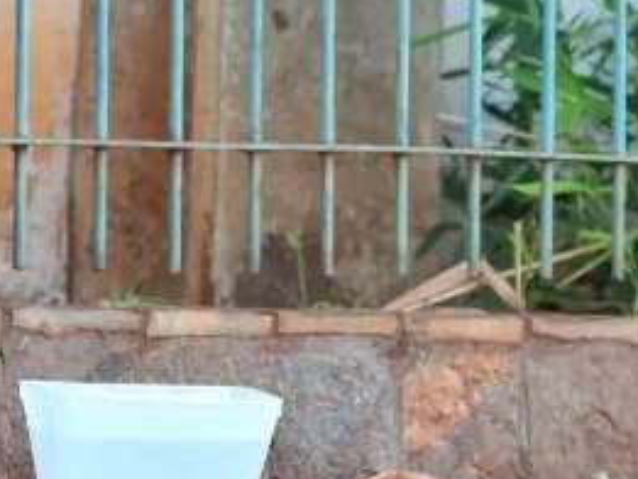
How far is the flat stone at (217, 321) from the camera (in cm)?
884.7
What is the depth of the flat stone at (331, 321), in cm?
895.4
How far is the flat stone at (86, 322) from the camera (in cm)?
879.7
